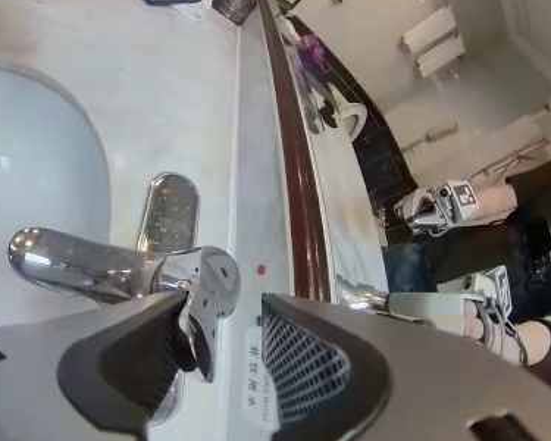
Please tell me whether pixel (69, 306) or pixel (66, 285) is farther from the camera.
pixel (69, 306)
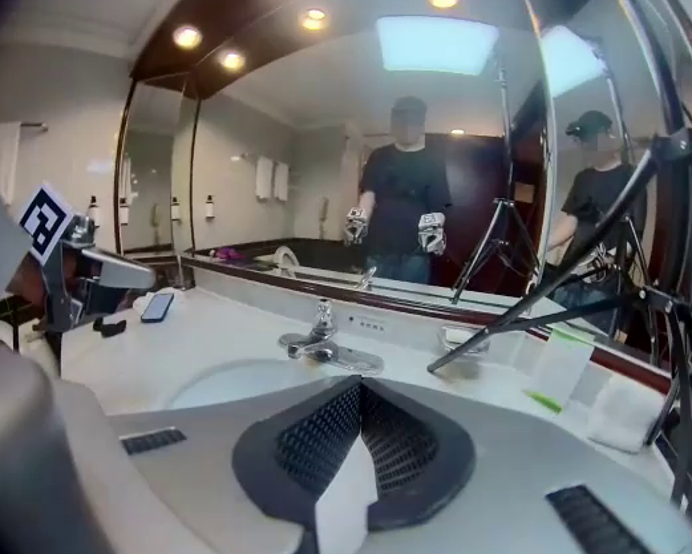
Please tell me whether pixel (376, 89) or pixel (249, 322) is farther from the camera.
pixel (376, 89)
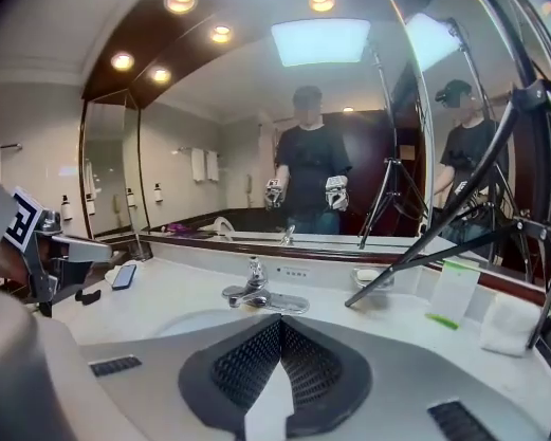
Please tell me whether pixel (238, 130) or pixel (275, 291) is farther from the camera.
pixel (238, 130)
